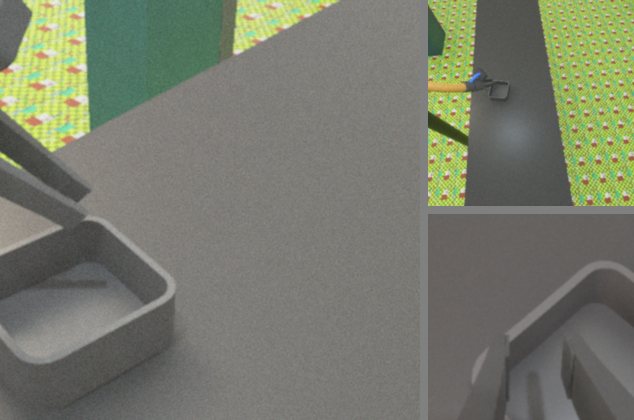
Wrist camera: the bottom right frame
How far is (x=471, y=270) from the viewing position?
22.6 cm

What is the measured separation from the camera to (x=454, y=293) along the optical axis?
0.710 feet

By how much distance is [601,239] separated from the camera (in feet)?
0.776

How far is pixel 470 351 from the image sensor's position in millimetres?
196
